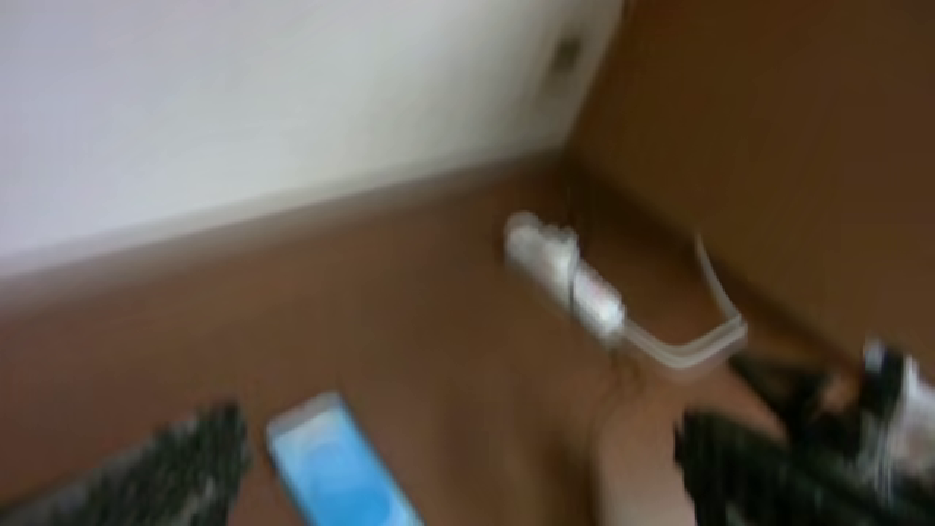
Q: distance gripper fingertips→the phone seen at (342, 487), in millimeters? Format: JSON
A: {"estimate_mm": 374}
